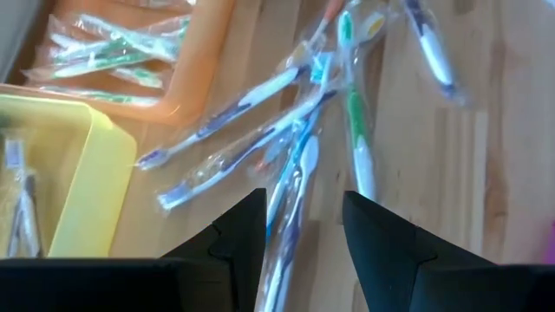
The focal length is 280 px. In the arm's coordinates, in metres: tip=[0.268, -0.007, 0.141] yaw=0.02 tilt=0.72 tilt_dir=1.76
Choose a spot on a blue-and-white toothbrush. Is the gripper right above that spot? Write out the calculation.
Blue-and-white toothbrush: pixel (278, 196)
Where the gripper would land: (316, 236)
Error right in the image ~ -0.029 m
Error up in the image ~ 0.032 m
Image right, in the arm's axes = (cos(yaw), sin(yaw)) = (cos(0.02), sin(0.02)) = (1.000, 0.020)
Image up, in the arm's axes = (-sin(yaw), cos(yaw)) = (-0.020, 1.000)
Move = error right * image right + error up * image up = -0.029 * (1.000, 0.020) + 0.032 * (-0.020, 1.000) = (-0.030, 0.031) m
Target = tip + move = (0.268, -0.007) + (-0.030, 0.031) = (0.238, 0.024) m
Distance to move = sqrt((-0.030)**2 + 0.031**2) = 0.043 m
Lined up (within 0.02 m)? 0.043 >= 0.02, so no
